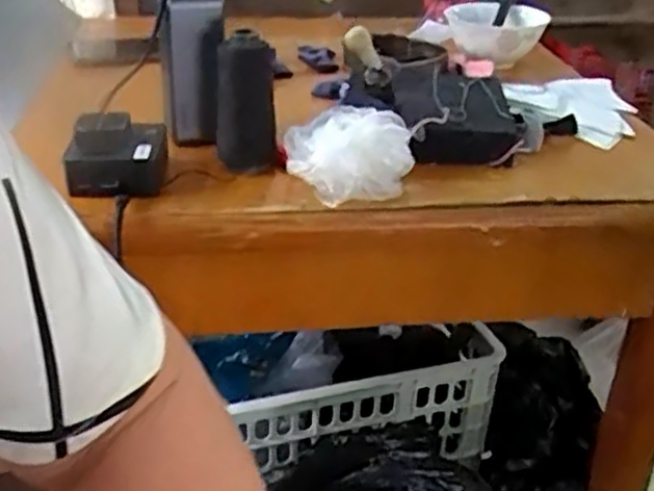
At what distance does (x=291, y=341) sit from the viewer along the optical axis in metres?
0.984

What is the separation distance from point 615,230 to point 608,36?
78.2 cm

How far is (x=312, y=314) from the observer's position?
2.123 feet

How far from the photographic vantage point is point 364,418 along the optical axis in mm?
943

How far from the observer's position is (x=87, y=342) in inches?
12.29

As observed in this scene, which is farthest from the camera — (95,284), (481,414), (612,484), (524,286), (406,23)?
(406,23)

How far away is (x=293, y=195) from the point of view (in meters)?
0.624

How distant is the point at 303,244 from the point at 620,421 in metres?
0.390

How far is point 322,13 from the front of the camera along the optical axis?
3.848 ft

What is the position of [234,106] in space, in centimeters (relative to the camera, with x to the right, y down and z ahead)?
(-7.4, -11.1, 63.1)

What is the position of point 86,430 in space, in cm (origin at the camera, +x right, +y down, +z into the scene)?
(-9.9, 7.6, 32.7)

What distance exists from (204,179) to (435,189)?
0.617 feet

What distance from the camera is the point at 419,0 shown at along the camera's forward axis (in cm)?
113.3

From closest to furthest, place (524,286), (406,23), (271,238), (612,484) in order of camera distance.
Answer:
(271,238) < (524,286) < (612,484) < (406,23)

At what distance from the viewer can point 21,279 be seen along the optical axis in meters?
0.286

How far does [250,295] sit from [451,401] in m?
0.430

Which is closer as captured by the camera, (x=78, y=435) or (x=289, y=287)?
(x=78, y=435)

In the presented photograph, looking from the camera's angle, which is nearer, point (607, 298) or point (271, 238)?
point (271, 238)

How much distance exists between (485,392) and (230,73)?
0.554 meters

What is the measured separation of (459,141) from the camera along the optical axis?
2.214ft

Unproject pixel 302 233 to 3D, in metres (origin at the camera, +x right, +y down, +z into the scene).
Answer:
(-0.019, -0.009, 0.600)

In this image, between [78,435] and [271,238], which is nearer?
[78,435]

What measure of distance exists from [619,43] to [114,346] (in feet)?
3.887
